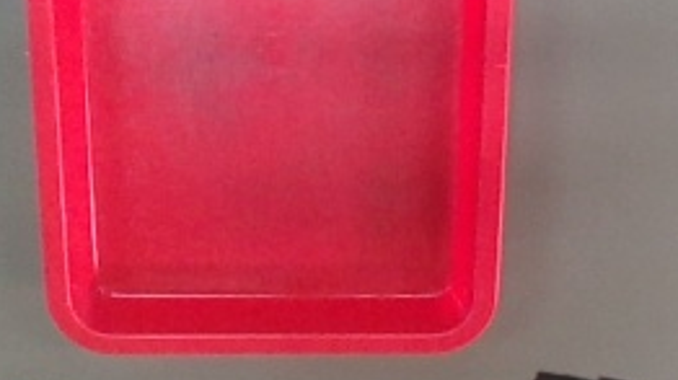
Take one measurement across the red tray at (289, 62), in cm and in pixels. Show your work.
True size ≈ 26.5 cm
Edges: (32, 62), (508, 62)
Apparent size = 508 - 32 = 476 px
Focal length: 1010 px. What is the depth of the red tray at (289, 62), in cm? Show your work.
Distance from the camera = focal length * true size / apparent size = 1010 * 26.5 / 476 = 56.2 cm
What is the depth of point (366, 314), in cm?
61.1
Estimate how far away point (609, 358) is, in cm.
63.7
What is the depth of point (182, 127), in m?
0.592
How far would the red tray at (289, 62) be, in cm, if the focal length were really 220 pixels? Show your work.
Distance from the camera = focal length * true size / apparent size = 220 * 26.5 / 476 = 12.2 cm
